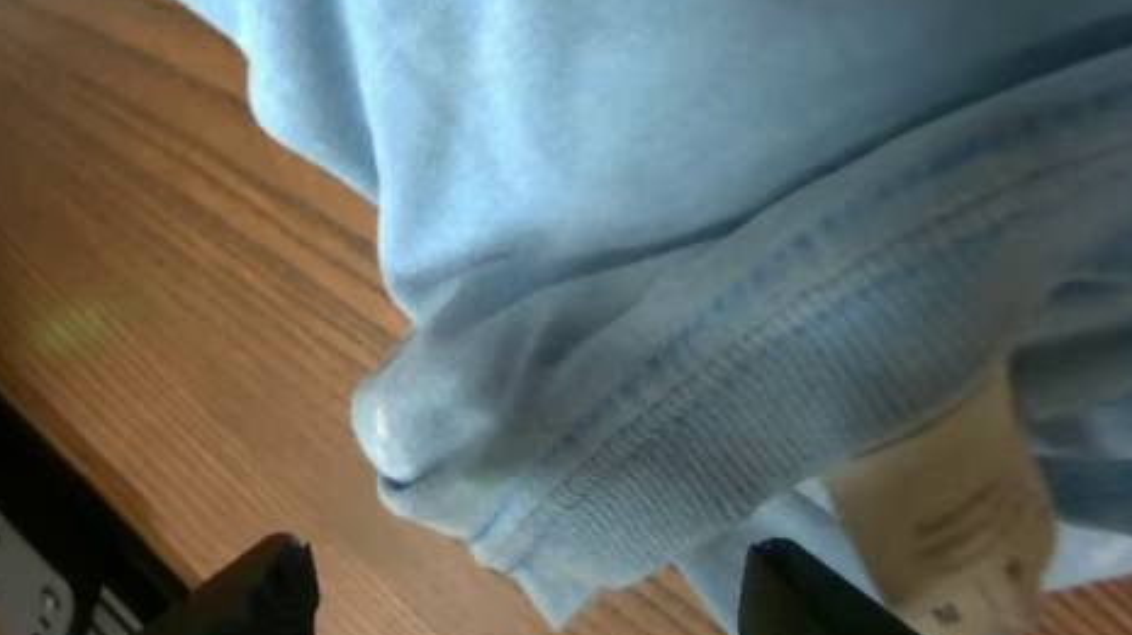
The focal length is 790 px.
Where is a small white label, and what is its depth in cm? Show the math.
Position in the image: (940, 502)
Edge pixels: (912, 435), (1033, 620)
Size in the image = √((1033 - 912)² + (620 - 435)²) = 221 px
True size ≈ 2.5 cm
Depth = focal length · true size / size in the image = 790 · 2.5 / 221 = 8.9 cm
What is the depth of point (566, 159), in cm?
12.3
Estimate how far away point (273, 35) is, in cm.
13.4
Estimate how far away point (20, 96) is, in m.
0.221
